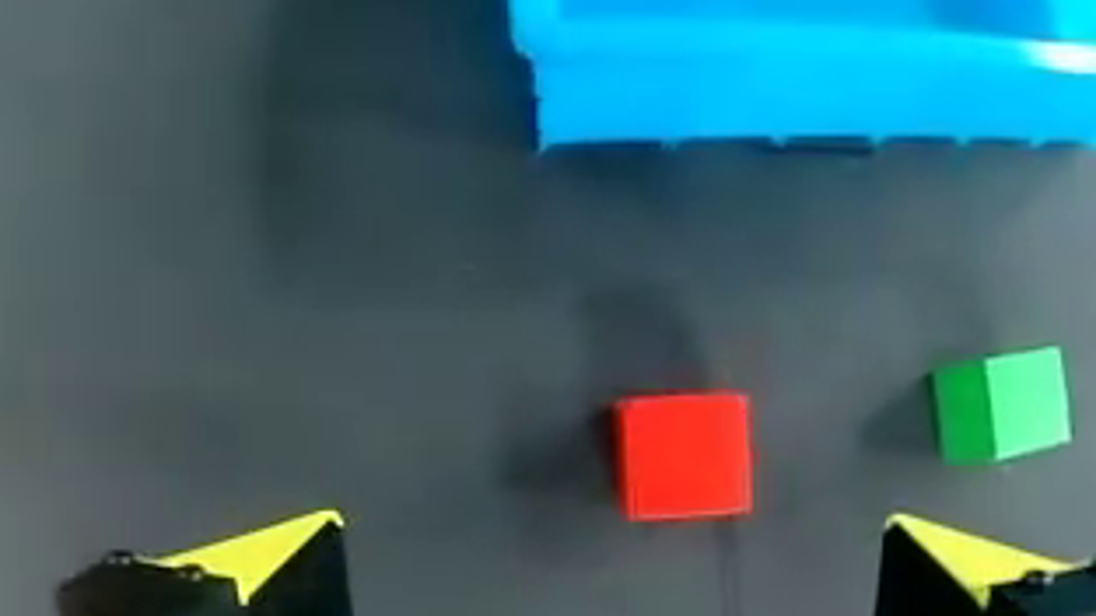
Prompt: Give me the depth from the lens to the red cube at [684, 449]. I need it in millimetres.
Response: 172 mm from the camera.

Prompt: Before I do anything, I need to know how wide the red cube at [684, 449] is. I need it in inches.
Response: About 1.3 in, judging by the image.

